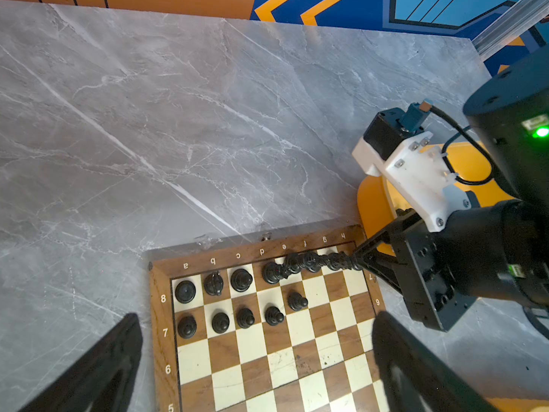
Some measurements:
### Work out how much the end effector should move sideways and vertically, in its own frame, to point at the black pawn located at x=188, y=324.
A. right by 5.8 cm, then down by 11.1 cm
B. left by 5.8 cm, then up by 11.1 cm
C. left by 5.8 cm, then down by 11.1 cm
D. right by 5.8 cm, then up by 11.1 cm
C.

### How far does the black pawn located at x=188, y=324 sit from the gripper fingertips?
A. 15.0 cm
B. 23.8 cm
A.

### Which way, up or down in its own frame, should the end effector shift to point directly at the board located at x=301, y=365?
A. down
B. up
A.

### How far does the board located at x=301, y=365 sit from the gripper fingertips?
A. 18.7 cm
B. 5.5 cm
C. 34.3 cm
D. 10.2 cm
A.

